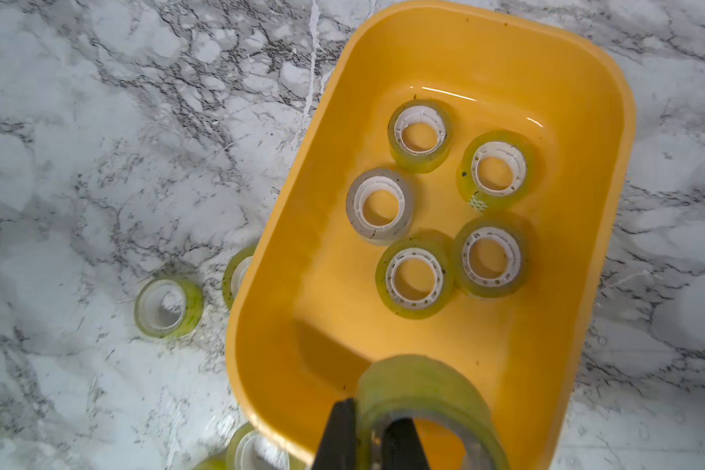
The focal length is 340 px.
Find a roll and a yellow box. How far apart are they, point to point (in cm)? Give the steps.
Roll: pixel (378, 180), depth ≈ 23.8 cm
Yellow box: pixel (519, 76), depth ≈ 22.3 cm
Offset across the image ≈ 10.9 cm
Depth offset = 23.8 - 22.3 = 1.5 cm
Total distance = √(offset across the image² + depth offset²) = √(10.9² + 1.5²) = 11.0 cm
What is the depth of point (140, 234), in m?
0.27
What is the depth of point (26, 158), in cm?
30.3
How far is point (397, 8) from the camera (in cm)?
20.8
